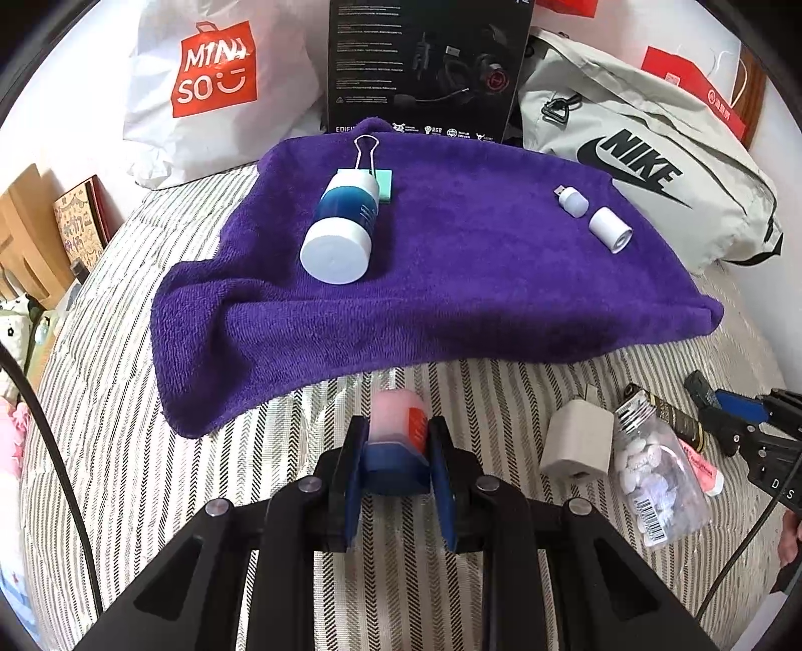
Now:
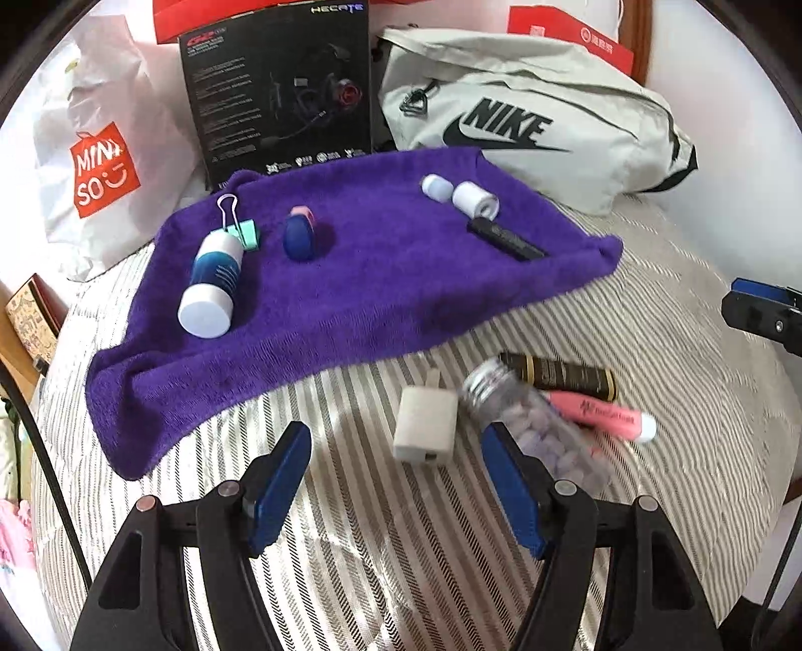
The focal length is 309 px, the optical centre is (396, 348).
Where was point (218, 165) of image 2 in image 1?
[342, 106]
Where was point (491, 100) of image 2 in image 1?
[631, 134]
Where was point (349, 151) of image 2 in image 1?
[480, 136]
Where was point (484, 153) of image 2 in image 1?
[614, 182]
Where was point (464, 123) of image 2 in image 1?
[601, 146]
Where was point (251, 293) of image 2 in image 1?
[384, 248]
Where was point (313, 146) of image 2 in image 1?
[446, 119]
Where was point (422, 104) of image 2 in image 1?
[564, 114]
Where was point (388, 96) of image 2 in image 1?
[529, 94]
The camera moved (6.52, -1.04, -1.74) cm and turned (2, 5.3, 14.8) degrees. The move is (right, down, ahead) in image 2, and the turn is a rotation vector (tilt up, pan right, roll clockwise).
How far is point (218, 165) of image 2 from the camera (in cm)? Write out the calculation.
Same point in image 1: (342, 106)
Lens distortion: too large to triangulate
Depth ~ 27.6 cm
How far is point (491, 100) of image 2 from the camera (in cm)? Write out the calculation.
Same point in image 1: (631, 134)
Lens distortion: too large to triangulate
Depth ~ 24.2 cm
